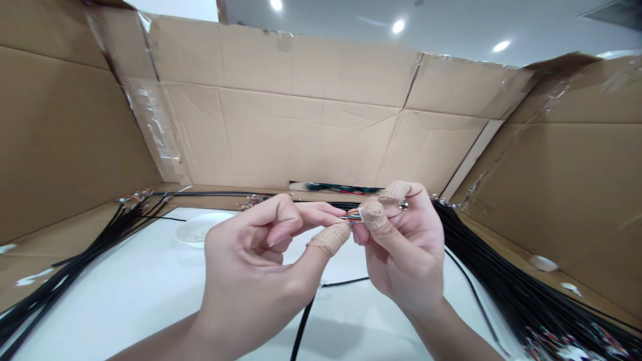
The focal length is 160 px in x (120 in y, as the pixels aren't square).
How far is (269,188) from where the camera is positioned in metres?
0.673

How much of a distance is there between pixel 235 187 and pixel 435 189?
851mm

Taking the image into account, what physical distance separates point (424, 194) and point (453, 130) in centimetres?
62.3

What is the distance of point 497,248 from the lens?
472mm

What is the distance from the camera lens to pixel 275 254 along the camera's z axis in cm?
11.6

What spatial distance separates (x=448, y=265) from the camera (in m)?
0.390

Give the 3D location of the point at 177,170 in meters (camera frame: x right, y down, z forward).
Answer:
(-0.550, -0.040, 0.595)

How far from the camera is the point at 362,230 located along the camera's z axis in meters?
0.117

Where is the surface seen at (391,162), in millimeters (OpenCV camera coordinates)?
(251, -84, 623)

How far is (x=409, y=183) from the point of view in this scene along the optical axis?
0.130 meters

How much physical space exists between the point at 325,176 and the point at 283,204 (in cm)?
54.9

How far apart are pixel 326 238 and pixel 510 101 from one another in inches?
32.55

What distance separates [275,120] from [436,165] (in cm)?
64.1

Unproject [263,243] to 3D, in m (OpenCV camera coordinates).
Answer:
(-0.043, 0.060, 0.111)

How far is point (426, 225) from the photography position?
118 mm

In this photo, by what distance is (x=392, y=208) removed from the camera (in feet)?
0.431

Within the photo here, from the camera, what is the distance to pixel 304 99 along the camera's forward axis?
0.497 meters

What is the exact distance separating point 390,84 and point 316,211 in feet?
1.884
